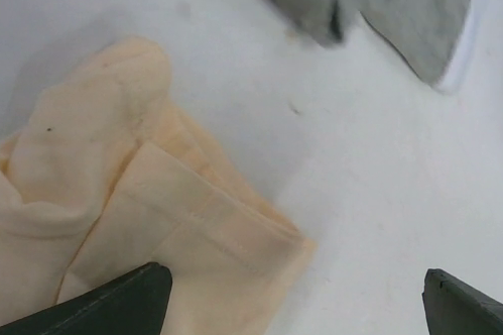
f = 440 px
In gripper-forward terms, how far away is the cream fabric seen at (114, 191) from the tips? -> 0.006 m
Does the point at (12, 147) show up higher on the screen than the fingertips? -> yes
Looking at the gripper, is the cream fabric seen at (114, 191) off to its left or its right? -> left
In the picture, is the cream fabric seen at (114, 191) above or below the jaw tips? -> above
